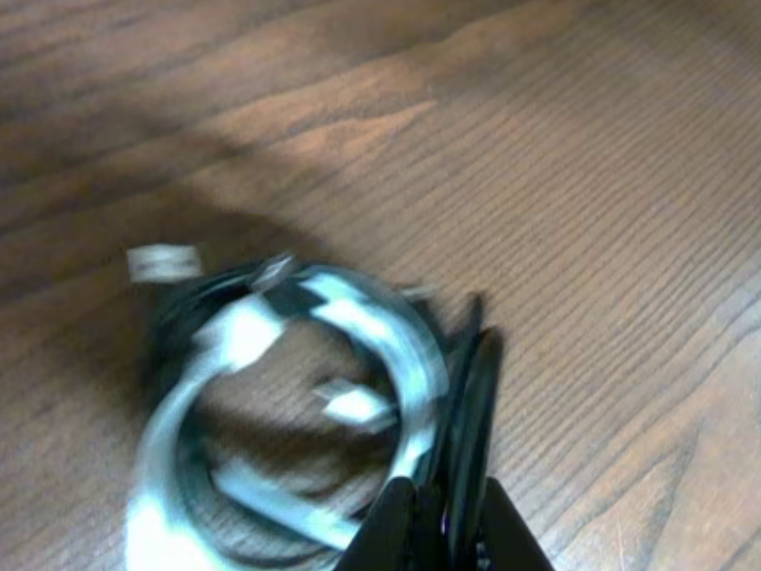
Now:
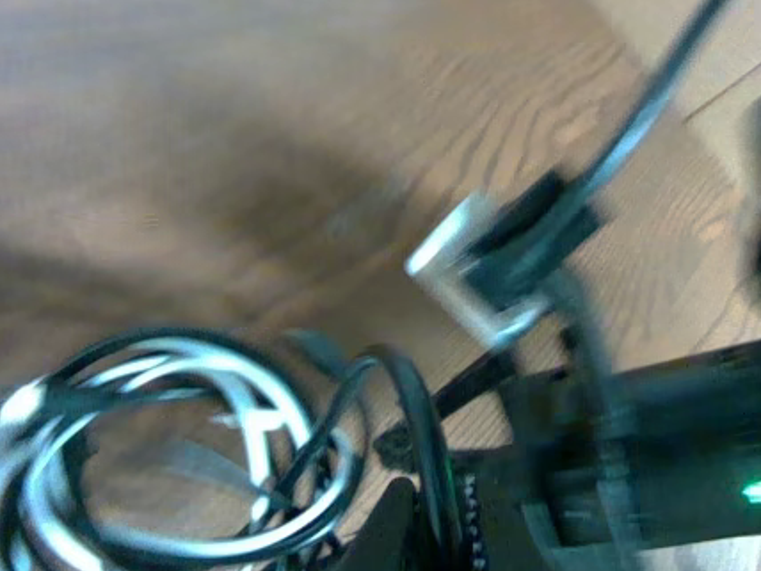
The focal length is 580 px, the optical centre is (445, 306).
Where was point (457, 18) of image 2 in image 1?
out of view
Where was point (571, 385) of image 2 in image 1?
moved
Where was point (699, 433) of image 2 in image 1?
moved
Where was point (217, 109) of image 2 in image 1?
out of view
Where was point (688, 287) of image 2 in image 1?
out of view
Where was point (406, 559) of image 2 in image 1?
on the gripper
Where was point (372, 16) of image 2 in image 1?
out of view
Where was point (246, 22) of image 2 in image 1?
out of view
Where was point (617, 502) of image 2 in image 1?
moved
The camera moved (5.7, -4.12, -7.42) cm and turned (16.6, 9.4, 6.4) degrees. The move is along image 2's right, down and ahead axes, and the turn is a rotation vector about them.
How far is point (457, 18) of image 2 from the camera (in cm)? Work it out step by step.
Match in image 1: out of view, so can't triangulate
Depth ≈ 54.1 cm
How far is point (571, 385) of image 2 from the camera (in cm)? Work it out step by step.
Match in image 1: it moved, so can't triangulate
Depth ≈ 18.2 cm
